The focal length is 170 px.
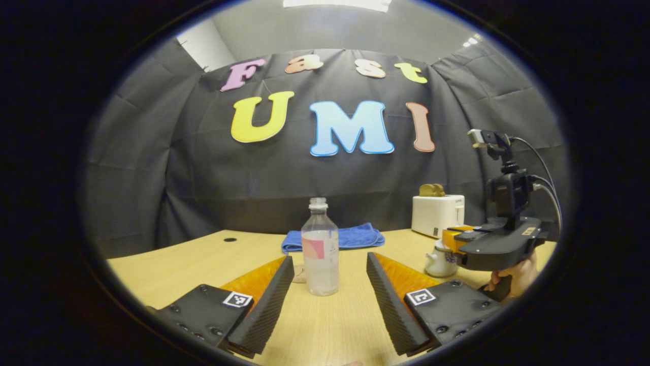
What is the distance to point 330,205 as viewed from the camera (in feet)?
2.220

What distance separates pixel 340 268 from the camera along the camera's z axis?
36.3 cm

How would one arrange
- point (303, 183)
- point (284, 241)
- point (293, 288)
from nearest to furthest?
point (293, 288), point (284, 241), point (303, 183)

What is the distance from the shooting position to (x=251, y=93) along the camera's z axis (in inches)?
27.86

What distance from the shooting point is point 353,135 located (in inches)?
26.98

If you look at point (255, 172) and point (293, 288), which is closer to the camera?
point (293, 288)

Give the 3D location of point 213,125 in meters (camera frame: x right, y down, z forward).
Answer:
(-0.639, -0.390, 0.697)

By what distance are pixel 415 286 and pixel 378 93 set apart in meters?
0.919

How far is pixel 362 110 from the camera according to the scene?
0.691 meters

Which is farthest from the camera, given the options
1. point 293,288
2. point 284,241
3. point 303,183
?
point 303,183

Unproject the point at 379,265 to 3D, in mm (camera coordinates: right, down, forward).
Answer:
(44, 74, 114)

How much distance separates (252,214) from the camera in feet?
2.258

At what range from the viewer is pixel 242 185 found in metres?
0.683

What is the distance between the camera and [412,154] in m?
0.684

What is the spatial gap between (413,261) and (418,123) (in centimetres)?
73.5

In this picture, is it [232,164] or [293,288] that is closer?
[293,288]

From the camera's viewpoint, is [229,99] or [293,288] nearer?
[293,288]

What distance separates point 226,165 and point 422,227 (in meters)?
0.941

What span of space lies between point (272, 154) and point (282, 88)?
0.442m

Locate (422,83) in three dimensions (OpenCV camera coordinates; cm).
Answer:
(62.8, -75.8, 70.6)

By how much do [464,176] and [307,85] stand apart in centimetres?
105.2

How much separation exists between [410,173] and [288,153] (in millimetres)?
564

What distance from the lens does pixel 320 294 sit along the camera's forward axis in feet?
0.789
